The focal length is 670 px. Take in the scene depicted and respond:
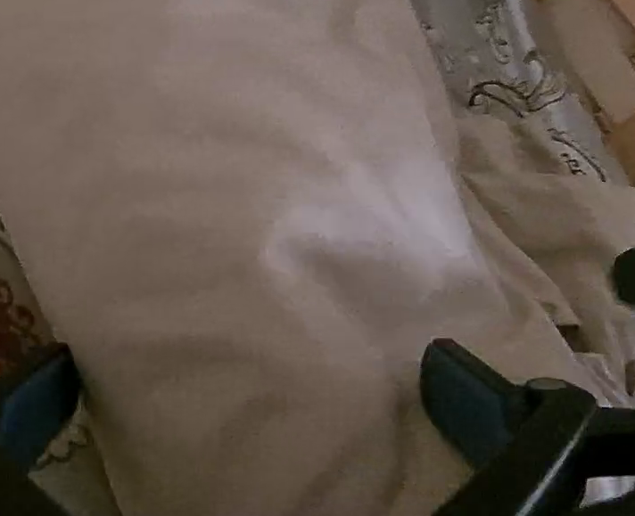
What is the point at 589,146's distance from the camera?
1.478 feet

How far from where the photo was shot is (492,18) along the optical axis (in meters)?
0.52

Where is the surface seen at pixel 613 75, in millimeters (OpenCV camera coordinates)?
(261, -152, 524)

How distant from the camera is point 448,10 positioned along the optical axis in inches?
19.09

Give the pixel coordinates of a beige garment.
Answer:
(210, 129)

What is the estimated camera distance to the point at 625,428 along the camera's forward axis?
3.45 inches

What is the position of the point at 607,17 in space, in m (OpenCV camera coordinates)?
(0.260, -0.204, 0.518)

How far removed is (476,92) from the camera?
1.470 feet

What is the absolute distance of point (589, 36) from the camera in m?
0.53

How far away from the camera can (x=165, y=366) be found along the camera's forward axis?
0.14 m

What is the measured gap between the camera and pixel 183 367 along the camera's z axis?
135 millimetres
